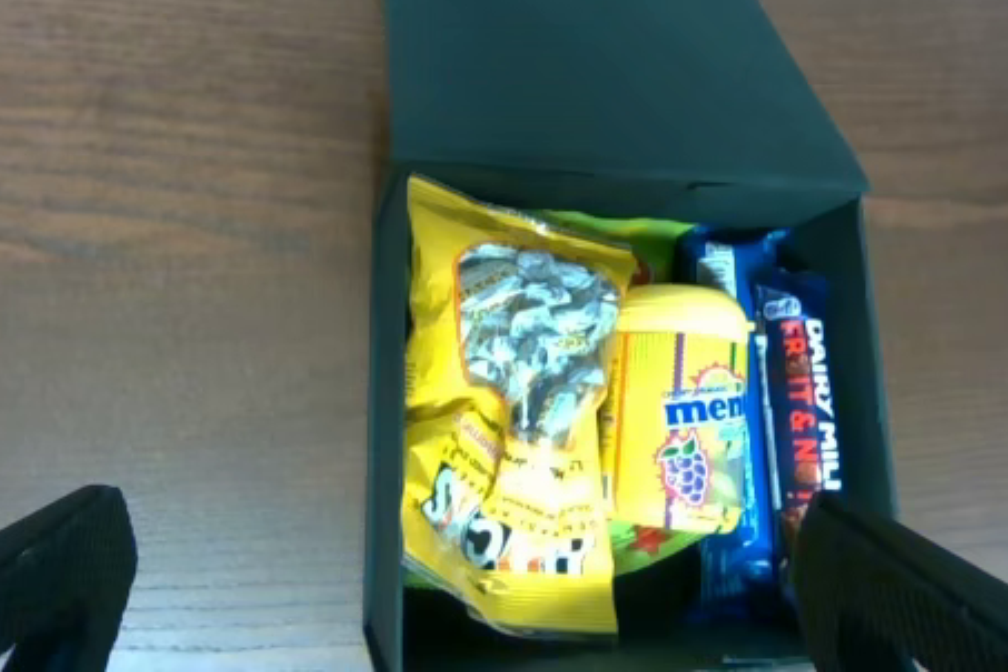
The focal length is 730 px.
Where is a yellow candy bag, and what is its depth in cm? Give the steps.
Position in the image: (519, 283)
Endpoints: (405, 404), (596, 406)
Apparent span = √((596 − 405)² + (406 − 404)²) = 191 px
Physical span ≈ 7.2 cm
Distance = focal length × physical span ÷ apparent span = 730 × 7.2 ÷ 191 = 27.5 cm
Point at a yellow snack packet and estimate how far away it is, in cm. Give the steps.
Position in the image: (670, 414)
Endpoints: (665, 528), (688, 286)
Apparent span = √((688 − 665)² + (528 − 286)²) = 243 px
Physical span ≈ 9.2 cm
Distance = focal length × physical span ÷ apparent span = 730 × 9.2 ÷ 243 = 27.6 cm
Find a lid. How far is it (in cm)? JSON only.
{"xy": [588, 52], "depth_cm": 31.9}
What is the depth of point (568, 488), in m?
0.266
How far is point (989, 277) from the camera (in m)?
0.401
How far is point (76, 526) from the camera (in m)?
0.083
